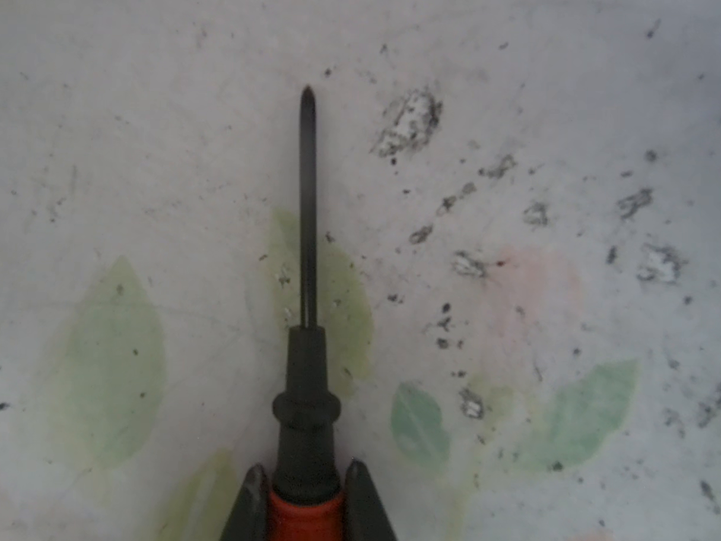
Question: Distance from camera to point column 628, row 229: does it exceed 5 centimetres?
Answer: yes

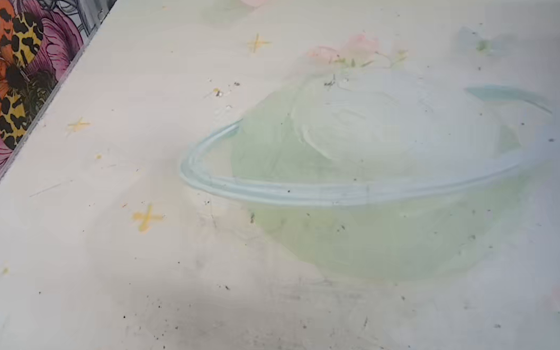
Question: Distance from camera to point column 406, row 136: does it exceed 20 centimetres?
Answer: yes

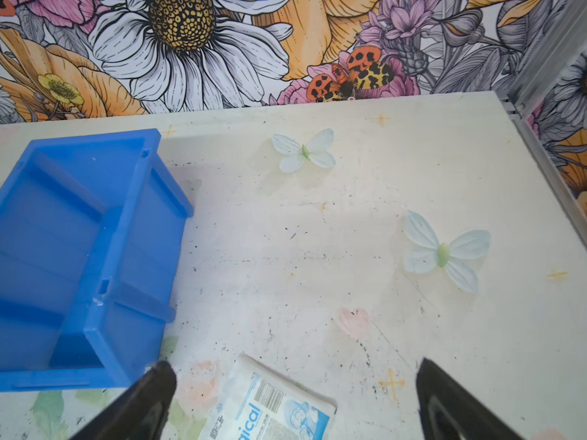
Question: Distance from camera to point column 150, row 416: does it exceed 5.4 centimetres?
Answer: yes

